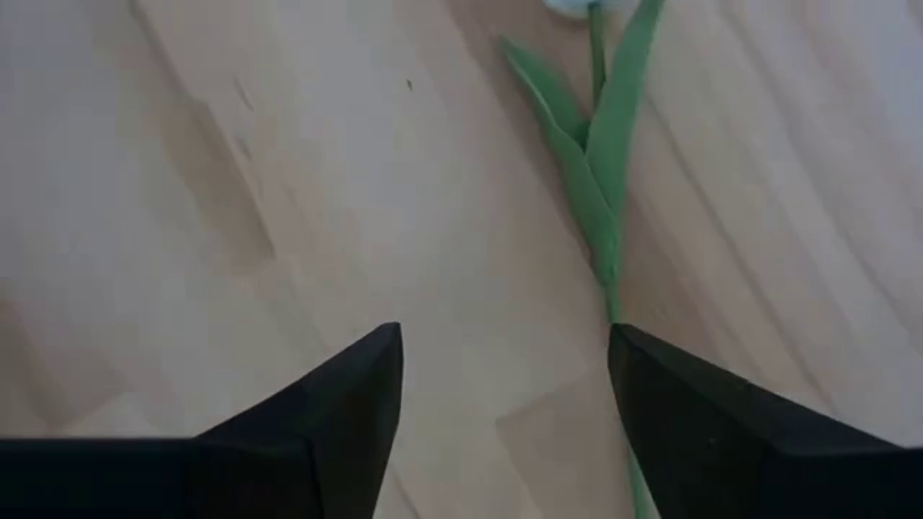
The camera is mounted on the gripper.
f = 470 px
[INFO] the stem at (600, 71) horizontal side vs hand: Right
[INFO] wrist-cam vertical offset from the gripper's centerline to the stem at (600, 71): 6 cm up
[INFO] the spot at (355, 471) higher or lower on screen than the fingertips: Lower
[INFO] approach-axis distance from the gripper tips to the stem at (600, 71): 10 cm
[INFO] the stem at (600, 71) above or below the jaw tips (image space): Above
